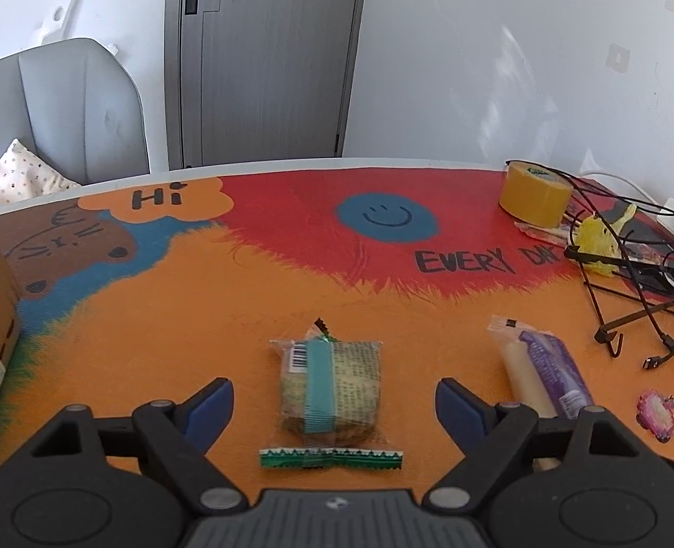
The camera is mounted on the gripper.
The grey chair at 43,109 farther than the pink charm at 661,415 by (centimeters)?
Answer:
39.0 cm
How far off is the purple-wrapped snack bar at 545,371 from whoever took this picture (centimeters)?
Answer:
17.8 cm
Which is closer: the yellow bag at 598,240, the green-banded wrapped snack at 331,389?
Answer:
the green-banded wrapped snack
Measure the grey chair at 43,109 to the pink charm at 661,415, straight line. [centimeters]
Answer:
104.0 cm
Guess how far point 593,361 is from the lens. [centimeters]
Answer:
24.3 cm
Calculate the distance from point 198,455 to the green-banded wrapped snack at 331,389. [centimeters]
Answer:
11.1 cm
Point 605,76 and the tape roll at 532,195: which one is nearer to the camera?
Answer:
the tape roll at 532,195
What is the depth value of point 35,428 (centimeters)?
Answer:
15.2 cm
